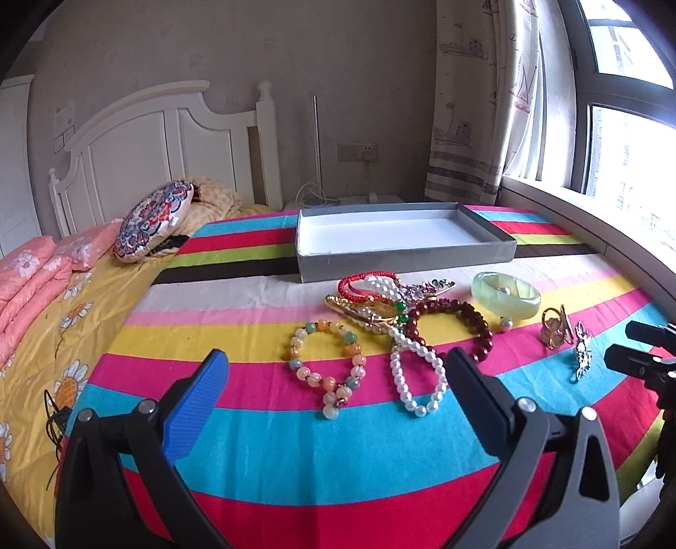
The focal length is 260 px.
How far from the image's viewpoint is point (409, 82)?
889mm

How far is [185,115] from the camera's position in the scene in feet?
2.744

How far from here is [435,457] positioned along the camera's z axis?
0.394ft

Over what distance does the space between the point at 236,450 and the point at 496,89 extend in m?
1.005

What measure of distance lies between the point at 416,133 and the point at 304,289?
1.083 m

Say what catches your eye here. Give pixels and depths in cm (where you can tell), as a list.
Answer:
- grey box (401, 258): 28.0 cm
- pastel bead bracelet (327, 365)

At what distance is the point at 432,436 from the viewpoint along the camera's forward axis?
13.2 centimetres

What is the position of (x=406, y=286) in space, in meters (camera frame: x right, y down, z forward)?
(0.068, 0.007, 0.249)

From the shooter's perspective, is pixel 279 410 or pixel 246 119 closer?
pixel 279 410

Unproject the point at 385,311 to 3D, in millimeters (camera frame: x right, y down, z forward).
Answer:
(42, 28, 222)

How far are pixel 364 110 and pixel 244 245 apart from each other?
927 mm

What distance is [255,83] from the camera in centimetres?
84.1

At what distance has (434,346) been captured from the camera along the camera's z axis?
0.641 ft

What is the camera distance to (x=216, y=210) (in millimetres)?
898

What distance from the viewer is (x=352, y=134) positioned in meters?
1.012

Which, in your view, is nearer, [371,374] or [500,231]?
[371,374]

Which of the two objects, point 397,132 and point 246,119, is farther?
point 397,132

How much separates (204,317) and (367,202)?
89.7 cm
